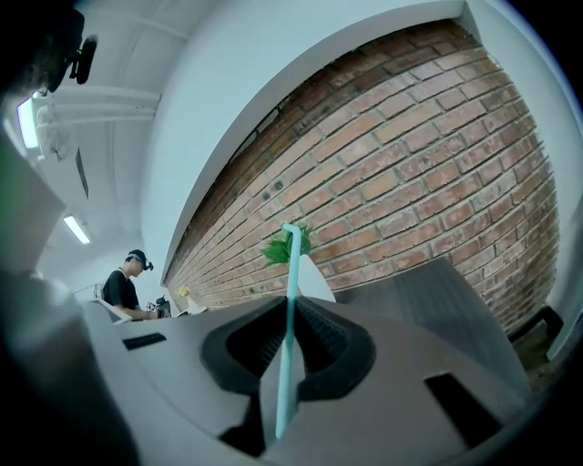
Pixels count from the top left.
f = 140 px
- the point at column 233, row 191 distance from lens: 611 millimeters.
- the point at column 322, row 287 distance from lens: 344 millimeters.
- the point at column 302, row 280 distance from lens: 350 millimeters.
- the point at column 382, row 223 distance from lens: 356 millimeters.
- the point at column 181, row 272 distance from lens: 1422 millimeters.
